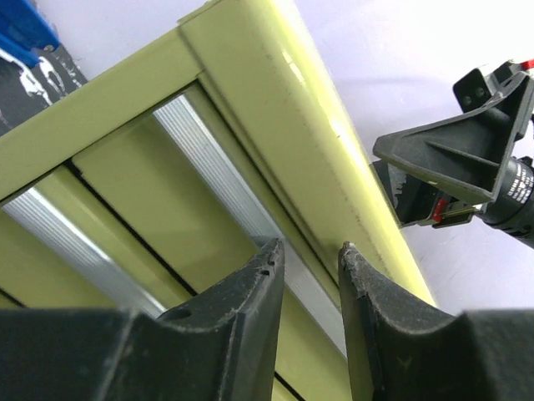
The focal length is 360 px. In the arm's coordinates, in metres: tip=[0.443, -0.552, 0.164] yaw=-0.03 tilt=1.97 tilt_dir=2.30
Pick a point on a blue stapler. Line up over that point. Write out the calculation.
Blue stapler: at (6, 21)
Where the gripper would land: (308, 247)
Offset right in the picture ≈ -0.244 m
Offset up in the picture ≈ 0.120 m
Picture right, in the arm's axes = (cos(yaw), sin(yaw)) = (cos(-0.03), sin(-0.03)) = (1.000, -0.030)
Picture up, in the arm's axes = (-sin(yaw), cos(yaw)) = (0.030, 1.000)
Move = offset right × picture right + offset up × picture up = -0.244 × (1.000, -0.030) + 0.120 × (0.030, 1.000) = (-0.240, 0.127) m
New position = tip + move = (0.443, -0.552) + (-0.240, 0.127) = (0.203, -0.425) m
Distance to move = √((-0.240)² + 0.127²) = 0.272 m
Lined up before moving (within 0.02 m)? 0.272 ≥ 0.02, so no
